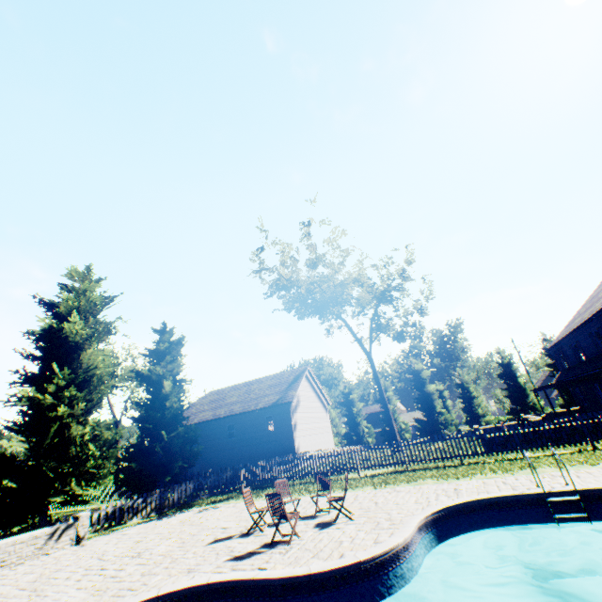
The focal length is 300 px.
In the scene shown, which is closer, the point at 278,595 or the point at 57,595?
the point at 278,595

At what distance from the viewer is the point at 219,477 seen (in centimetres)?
1934

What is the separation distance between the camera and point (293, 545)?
7223 millimetres

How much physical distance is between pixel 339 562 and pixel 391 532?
1833 millimetres

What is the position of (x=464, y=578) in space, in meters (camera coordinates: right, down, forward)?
(4.06, 6.91, 7.48)

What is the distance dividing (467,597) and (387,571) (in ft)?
11.3

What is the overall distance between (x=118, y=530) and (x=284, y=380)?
23.1 meters

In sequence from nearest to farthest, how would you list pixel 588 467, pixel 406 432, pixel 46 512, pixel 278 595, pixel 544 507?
pixel 278 595
pixel 544 507
pixel 588 467
pixel 46 512
pixel 406 432

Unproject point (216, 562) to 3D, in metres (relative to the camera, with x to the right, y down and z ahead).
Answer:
(-1.95, 6.06, 6.99)

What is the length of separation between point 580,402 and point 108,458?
39816mm

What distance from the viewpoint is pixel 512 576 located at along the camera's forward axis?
7613 mm

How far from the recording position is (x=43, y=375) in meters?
15.4

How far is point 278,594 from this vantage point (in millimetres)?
5508

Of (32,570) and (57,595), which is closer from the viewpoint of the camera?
(57,595)

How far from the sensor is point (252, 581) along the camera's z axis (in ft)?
18.7

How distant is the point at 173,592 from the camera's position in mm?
5777

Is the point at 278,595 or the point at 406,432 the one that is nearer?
the point at 278,595

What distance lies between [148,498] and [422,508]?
14.2 metres

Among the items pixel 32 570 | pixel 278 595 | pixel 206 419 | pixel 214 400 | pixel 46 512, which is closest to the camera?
pixel 278 595

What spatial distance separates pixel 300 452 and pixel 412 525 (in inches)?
874

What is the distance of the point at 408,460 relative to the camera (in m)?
15.8

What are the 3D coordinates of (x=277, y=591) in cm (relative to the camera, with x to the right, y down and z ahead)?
(-44, 534, 554)

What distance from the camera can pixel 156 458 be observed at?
61.1 ft
